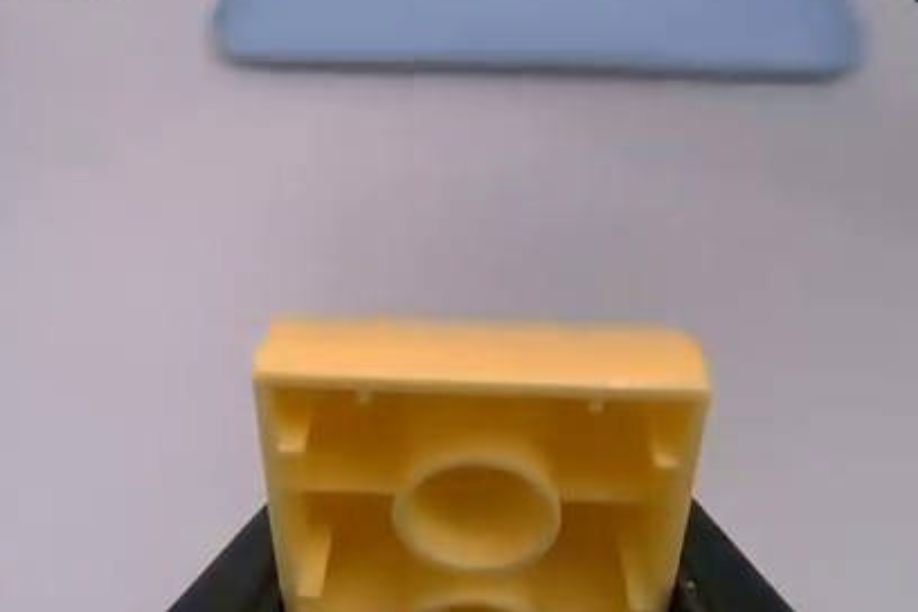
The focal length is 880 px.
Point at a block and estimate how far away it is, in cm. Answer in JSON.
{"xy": [478, 482], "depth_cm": 6.9}
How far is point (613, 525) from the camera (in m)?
0.07
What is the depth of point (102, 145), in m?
0.47
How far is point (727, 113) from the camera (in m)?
0.48
